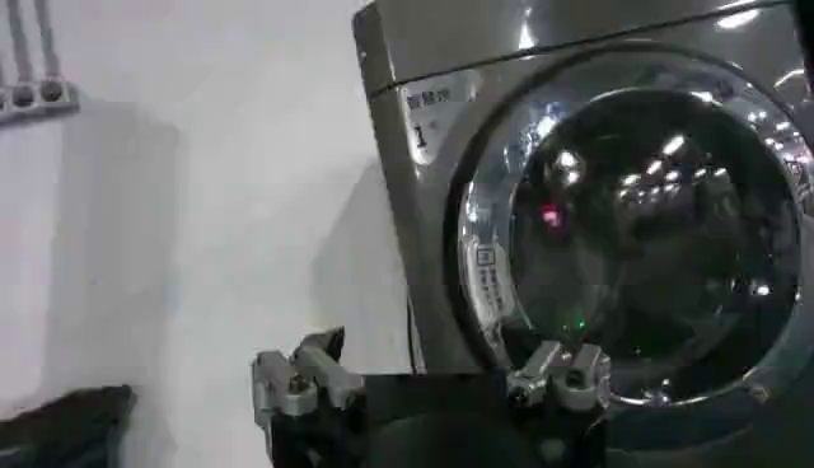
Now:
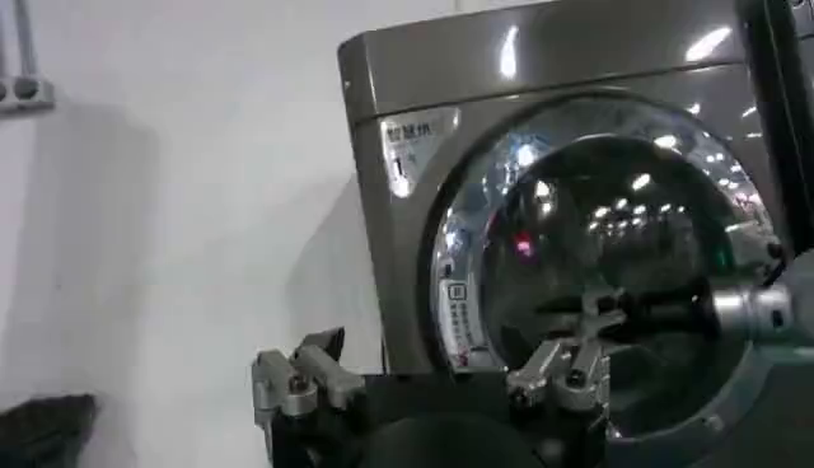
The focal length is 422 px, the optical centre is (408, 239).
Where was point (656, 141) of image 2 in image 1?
[692, 95]
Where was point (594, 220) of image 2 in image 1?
[624, 186]
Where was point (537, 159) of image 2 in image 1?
[561, 120]
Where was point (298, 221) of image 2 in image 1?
[318, 209]
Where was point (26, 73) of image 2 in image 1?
[50, 76]
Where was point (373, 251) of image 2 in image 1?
[396, 224]
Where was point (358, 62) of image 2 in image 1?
[373, 30]
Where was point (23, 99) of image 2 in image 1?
[49, 102]
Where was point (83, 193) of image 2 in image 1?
[109, 191]
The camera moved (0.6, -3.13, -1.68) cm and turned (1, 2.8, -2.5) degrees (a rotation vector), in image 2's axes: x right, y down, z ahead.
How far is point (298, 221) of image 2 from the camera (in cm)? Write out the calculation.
In image 1: (318, 209)
Lens distortion: small
With the camera's turn undone = (318, 209) rotated by (-1, -2.8, 2.5) degrees = (298, 212)
Parallax in y = 212 - 221 = -9 px, too small to triangulate
Depth by eye ~ 135.4 cm
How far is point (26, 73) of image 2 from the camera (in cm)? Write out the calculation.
In image 1: (50, 76)
Lens distortion: small
With the camera's turn undone = (50, 76) rotated by (-1, -2.8, 2.5) degrees = (23, 61)
Parallax in y = 61 - 73 = -12 px
Pixels from centre = 61 - 239 = -178 px
Depth = (focal length * move down - pixels from centre * move ahead) / parallax = (422 * (-3.13) - (-178) * (-1.68)) / (-12) = (-1320.86 - 299.04) / (-12) = -1619.9 / (-12) = 135.0 cm
